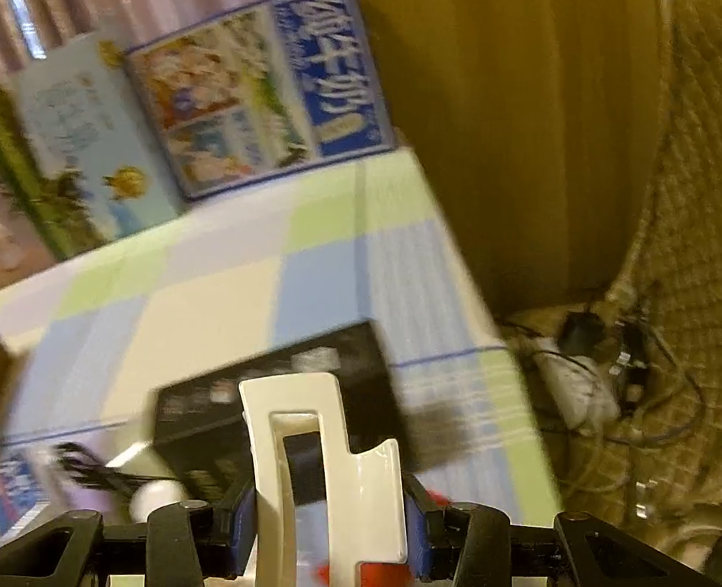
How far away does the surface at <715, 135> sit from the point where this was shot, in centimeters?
50.2 centimeters

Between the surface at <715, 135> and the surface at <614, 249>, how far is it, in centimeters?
36.4 centimeters

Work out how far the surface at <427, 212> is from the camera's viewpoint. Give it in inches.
18.8 inches

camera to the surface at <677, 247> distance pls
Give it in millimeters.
640 millimeters

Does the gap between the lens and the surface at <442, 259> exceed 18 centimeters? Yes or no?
Yes

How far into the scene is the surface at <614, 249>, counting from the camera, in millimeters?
844 millimeters

